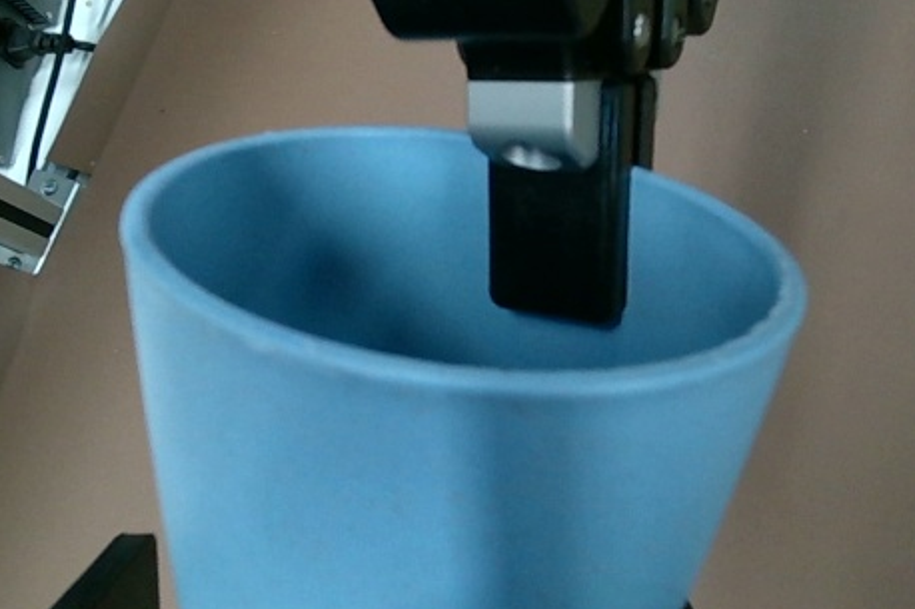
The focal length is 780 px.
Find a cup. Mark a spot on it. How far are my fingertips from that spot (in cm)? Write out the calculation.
Where the fingertips would meet: pixel (389, 554), depth ≈ 16.4 cm
Cup: pixel (442, 504), depth ≈ 8.6 cm
Ahead = object depth - fingertip depth = 8.6 - 16.4 = -7.8 cm
Right of the fingertips ≈ 1.1 cm
Down from the fingertips ≈ -3.5 cm
Total distance = √(ahead² + right² + down²) = √((-7.8)² + 1.1² + (-3.5)²) = 8.6 cm
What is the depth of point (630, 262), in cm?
14.5
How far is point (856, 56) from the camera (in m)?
0.470
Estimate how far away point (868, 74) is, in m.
0.466
